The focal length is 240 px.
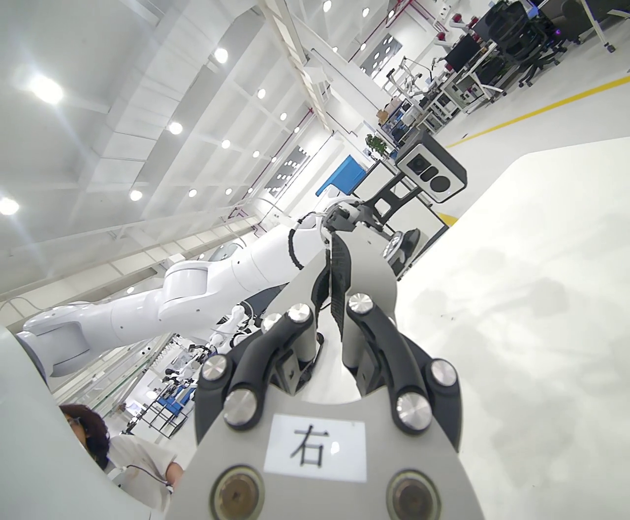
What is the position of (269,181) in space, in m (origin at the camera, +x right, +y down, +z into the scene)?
(-1.198, -1.784, 6.383)

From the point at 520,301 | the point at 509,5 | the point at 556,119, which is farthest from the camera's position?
the point at 509,5

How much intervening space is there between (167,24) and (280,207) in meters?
3.941

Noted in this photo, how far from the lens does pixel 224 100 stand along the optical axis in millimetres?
4060

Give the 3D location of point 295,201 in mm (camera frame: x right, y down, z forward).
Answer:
(-454, -1163, 5957)

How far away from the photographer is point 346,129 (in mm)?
5725

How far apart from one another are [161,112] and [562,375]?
4.356 meters

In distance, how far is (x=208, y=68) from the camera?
135.93 inches

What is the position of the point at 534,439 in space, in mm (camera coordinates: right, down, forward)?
(174, 153, 162)

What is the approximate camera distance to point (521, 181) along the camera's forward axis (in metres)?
0.408

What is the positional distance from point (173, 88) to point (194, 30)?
77.0cm

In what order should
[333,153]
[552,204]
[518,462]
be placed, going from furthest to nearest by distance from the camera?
[333,153], [552,204], [518,462]

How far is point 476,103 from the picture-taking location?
4.354 meters

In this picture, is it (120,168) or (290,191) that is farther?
(290,191)

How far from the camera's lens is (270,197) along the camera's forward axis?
20.785ft

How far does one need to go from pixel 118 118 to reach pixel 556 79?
5.251m

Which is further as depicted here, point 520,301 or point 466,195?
point 466,195

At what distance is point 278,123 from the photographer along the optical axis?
5.776 metres

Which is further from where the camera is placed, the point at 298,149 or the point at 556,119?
the point at 298,149

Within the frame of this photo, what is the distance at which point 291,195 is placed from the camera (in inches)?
233.75

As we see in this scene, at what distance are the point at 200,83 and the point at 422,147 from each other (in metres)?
4.492

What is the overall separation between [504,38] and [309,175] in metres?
4.170

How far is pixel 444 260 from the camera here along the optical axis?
457 millimetres
